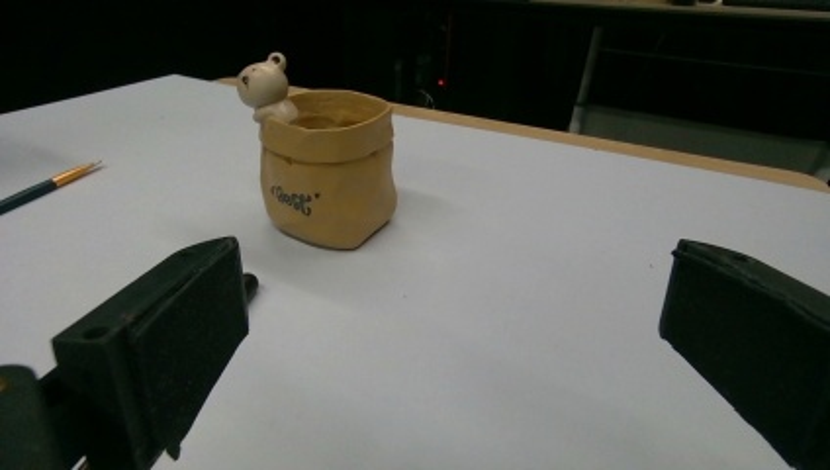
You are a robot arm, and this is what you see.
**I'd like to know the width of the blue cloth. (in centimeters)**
not in view

